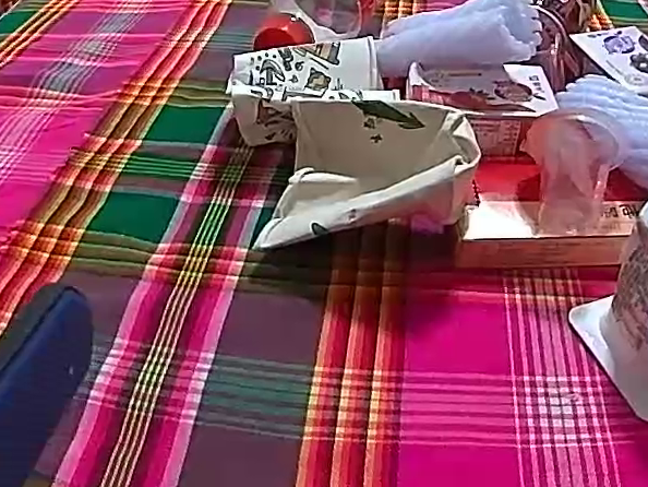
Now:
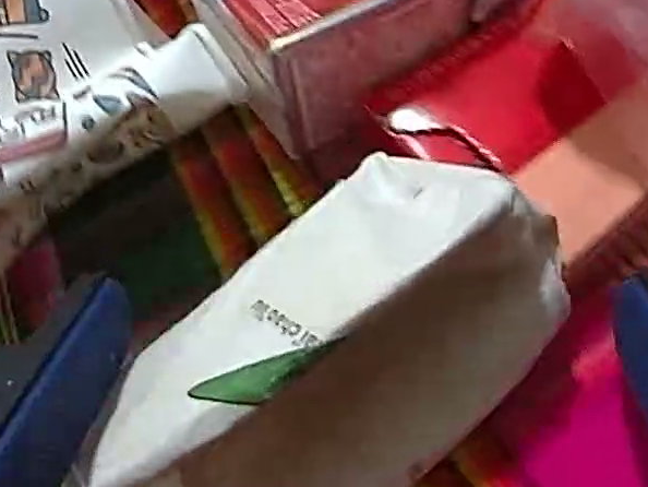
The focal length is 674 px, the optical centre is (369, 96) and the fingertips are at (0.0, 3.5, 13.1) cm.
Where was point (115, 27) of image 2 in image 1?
[365, 79]
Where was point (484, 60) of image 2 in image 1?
[509, 164]
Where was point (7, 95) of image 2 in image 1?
[301, 84]
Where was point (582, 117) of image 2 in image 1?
[529, 201]
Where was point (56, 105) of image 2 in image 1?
[322, 89]
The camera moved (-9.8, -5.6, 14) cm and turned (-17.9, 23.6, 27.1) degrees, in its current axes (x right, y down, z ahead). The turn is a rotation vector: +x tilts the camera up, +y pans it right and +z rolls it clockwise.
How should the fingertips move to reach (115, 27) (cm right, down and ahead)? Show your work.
Match in image 1: (365, 79)
Lens distortion: too large to triangulate
Depth by eye ≈ 17.1 cm
Right of the camera ≈ -6.8 cm
Down from the camera ≈ -1.8 cm
Offset = (right, down, depth) - fingertips = (-6.8, -1.8, 17.1) - (0.0, 3.5, 13.1) = (-6.8, -5.3, 4.0) cm
Between the fingers? no
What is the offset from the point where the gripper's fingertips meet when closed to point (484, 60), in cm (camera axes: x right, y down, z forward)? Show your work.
Match in image 1: (509, 164)
Lens distortion: small
Without the rotation = (509, 164) rotated by (17.9, -23.6, -27.1) degrees = (200, -51)
Disparity in x = 200 - 484 = -284 px
Pixels from centre = 200 - 369 = -169 px
Depth = (focal length · move right - pixels from centre · move ahead) / disparity = (674 · (-9.8) - (-169) · 14) / (-284) = (-6605.2 - (-2366)) / (-284) = -4239.2 / (-284) = 14.9 cm
Right of the camera = (x - centre x) · depth / focal length = (484 - 369) · 14.9 / 674 = 2.5 cm
Down from the camera = (y - centre y) · depth / focal length = (60 - 96) · 14.9 / 674 = -0.8 cm
Offset = (right, down, depth) - fingertips = (2.5, -0.8, 14.9) - (0.0, 3.5, 13.1) = (2.5, -4.3, 1.8) cm
Between the fingers? no
